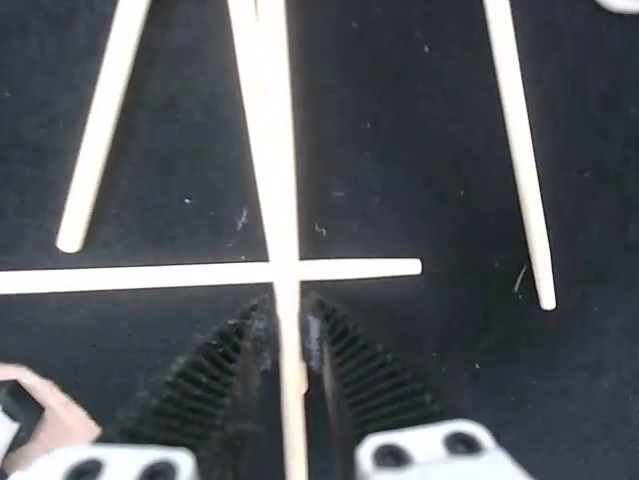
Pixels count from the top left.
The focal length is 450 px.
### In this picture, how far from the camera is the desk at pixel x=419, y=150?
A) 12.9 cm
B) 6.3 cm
A) 12.9 cm

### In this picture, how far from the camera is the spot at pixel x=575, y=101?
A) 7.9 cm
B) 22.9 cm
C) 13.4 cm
C) 13.4 cm

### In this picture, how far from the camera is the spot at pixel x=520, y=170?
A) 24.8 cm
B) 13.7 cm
B) 13.7 cm

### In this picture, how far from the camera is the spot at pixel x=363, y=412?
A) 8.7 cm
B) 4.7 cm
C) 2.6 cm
A) 8.7 cm

